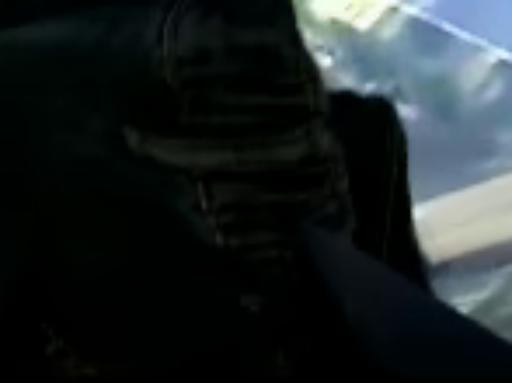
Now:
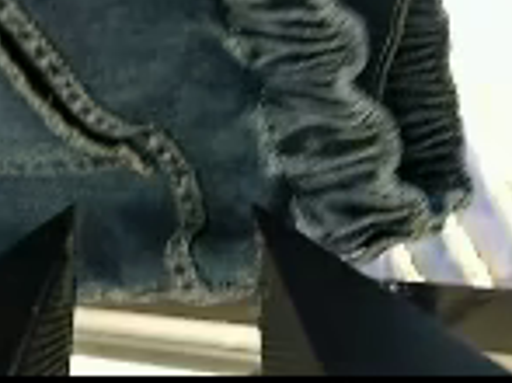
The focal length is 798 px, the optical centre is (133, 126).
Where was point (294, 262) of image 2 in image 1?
on the gripper
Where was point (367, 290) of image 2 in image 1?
on the gripper
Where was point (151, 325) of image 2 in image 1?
out of view
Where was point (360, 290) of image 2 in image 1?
on the gripper
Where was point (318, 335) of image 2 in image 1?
on the gripper
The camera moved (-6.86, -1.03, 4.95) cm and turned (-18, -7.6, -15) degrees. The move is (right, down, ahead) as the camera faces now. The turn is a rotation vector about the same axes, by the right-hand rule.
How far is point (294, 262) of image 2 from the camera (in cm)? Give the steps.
In image 1: it moves with the camera, so can't triangulate
Estimated depth ~ 13.6 cm
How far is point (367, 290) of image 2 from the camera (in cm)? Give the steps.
In image 1: it moves with the camera, so can't triangulate
Estimated depth ~ 12.5 cm
